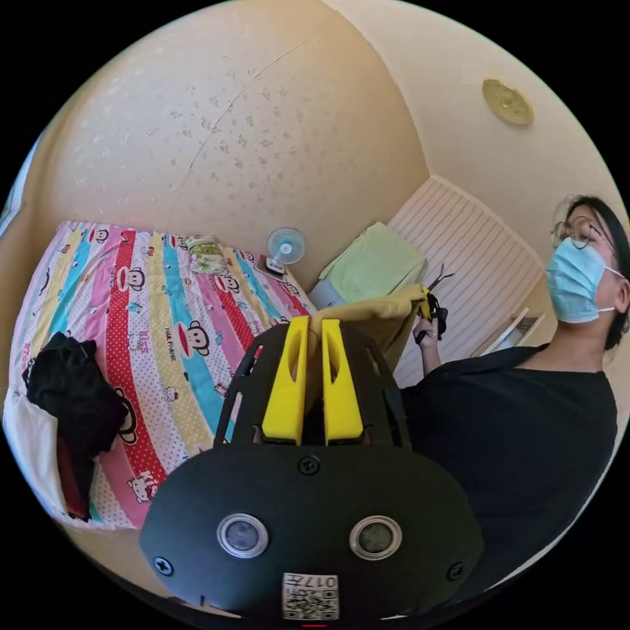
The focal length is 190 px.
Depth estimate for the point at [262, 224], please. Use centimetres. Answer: 130.8 centimetres
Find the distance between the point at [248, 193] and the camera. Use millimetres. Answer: 1028 millimetres
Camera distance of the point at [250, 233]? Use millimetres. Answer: 1311 millimetres
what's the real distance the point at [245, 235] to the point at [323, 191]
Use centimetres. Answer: 74.5 centimetres
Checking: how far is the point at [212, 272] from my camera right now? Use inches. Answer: 38.5 inches
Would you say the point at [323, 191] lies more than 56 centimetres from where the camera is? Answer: yes
